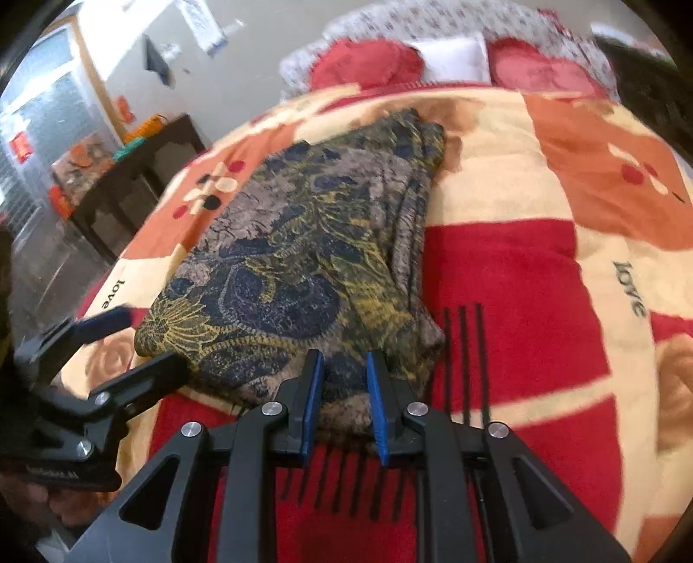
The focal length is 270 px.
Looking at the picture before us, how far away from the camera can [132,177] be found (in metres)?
1.172

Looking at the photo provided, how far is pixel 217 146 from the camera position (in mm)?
512

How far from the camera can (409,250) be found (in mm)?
142

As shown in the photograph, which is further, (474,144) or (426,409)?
(474,144)

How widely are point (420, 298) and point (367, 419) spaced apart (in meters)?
0.067

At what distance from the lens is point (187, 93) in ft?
3.828

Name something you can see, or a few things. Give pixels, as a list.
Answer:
- dark wooden cabinet (129, 182)

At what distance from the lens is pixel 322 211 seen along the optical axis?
0.565 ft

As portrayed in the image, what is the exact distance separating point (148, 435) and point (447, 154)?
0.344 metres

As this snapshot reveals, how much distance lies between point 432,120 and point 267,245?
20.7cm

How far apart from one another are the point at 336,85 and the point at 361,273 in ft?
2.549

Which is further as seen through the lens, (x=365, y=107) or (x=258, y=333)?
(x=365, y=107)

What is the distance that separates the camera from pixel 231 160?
375mm

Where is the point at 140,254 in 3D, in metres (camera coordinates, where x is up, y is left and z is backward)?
(0.057, 0.324, -0.323)

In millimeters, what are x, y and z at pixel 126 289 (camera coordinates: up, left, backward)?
(1, 313, -282)

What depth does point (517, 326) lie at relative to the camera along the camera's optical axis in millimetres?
120

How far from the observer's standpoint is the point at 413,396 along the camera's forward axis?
0.281 ft

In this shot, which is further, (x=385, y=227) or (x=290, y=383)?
(x=385, y=227)
